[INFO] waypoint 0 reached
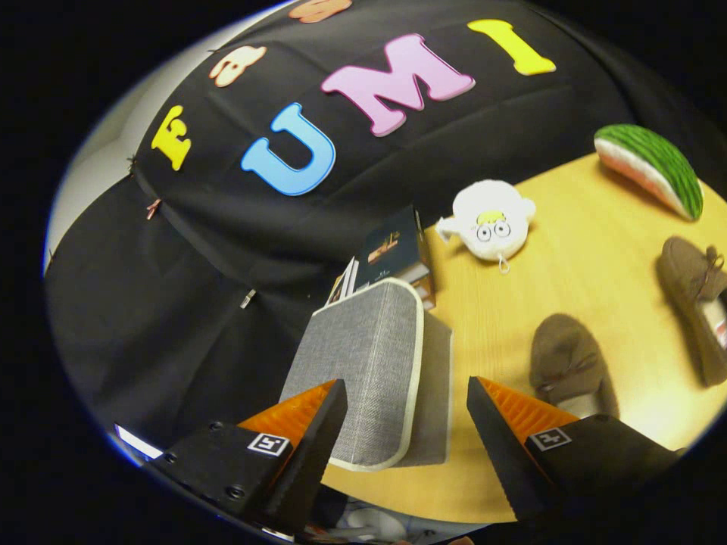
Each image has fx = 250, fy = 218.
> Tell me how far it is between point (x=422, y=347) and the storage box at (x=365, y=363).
about 82 mm
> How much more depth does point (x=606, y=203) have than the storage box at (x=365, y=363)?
about 38 mm
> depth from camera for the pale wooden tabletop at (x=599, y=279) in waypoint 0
about 235 mm
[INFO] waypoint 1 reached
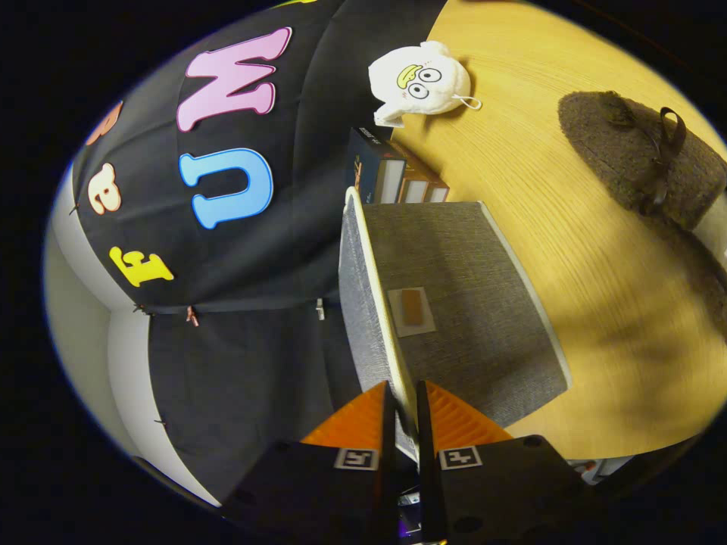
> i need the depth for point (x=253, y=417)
about 788 mm
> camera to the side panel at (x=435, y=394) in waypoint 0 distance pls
about 281 mm
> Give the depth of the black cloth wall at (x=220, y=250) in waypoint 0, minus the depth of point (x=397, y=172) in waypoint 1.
713 mm
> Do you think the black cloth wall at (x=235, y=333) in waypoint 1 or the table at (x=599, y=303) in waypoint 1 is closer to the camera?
the table
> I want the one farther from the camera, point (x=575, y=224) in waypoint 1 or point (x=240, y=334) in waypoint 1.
point (x=240, y=334) in waypoint 1
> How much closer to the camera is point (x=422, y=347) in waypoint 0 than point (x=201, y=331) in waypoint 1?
722 mm
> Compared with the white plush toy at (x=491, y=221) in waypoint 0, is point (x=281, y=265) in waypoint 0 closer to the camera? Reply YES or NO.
NO
